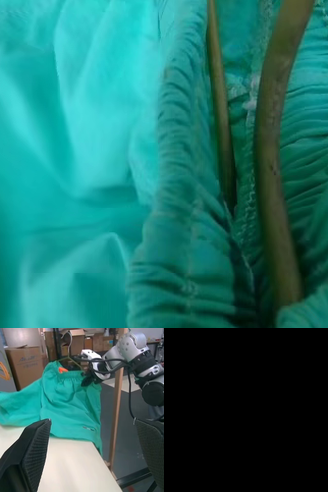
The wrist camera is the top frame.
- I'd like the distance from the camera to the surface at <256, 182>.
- I'd estimate 7.8 centimeters.
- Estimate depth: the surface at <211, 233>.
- Its depth is about 7.2 centimeters.
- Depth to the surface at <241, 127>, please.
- Depth: 9.0 centimeters.
